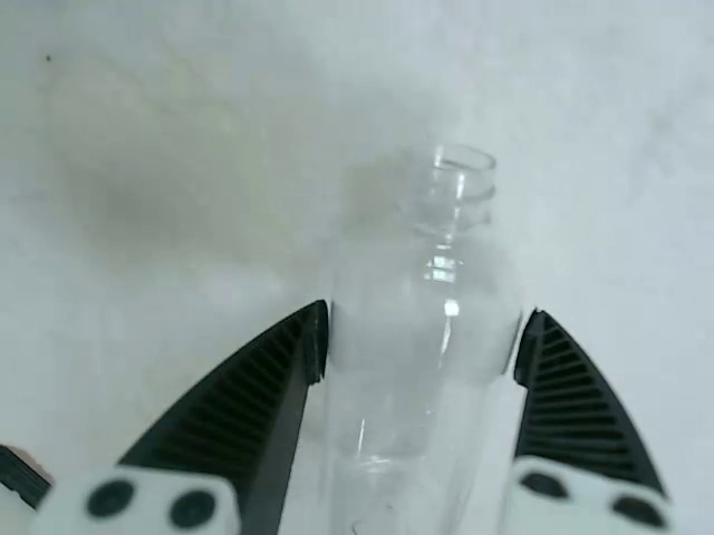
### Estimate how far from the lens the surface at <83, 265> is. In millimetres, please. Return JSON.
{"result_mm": 151}

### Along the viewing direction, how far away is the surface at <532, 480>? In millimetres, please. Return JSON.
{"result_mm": 79}

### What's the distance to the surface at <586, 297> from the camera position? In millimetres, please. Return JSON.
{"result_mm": 149}

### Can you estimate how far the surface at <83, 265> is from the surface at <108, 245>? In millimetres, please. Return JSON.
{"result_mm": 11}

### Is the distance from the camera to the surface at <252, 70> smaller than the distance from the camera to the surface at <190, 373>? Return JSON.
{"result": true}

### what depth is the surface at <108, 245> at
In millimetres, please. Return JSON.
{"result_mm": 149}

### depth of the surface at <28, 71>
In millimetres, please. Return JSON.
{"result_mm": 129}

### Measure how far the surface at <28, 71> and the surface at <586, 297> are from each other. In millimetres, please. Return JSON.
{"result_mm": 165}

